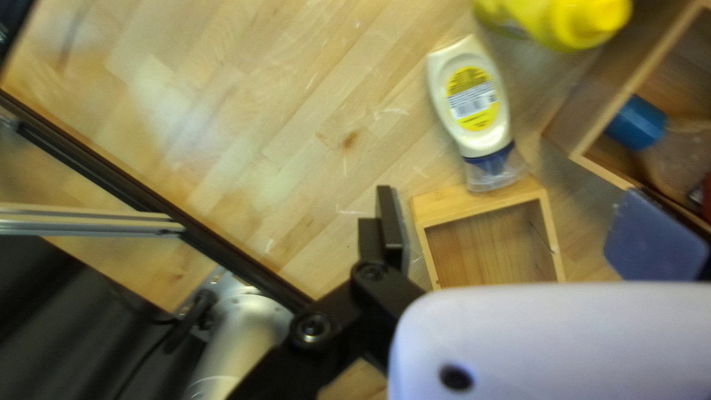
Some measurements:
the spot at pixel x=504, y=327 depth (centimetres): 7
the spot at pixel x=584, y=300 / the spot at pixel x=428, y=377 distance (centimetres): 4
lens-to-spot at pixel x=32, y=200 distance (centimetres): 45
